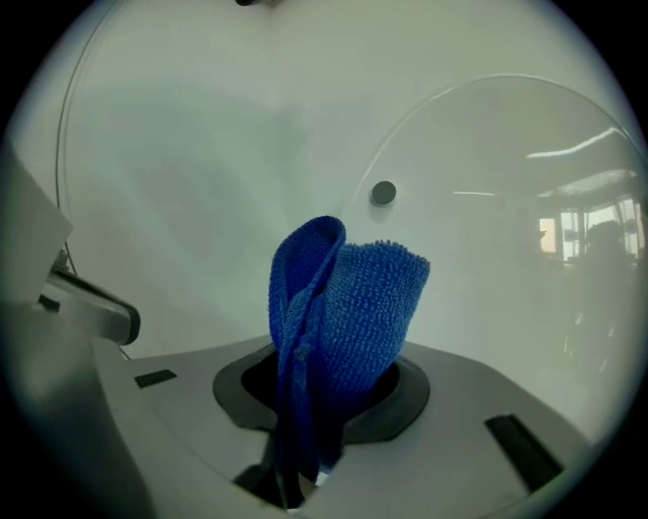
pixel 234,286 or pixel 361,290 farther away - pixel 234,286
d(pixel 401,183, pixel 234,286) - 55.4 cm
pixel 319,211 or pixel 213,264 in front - pixel 213,264
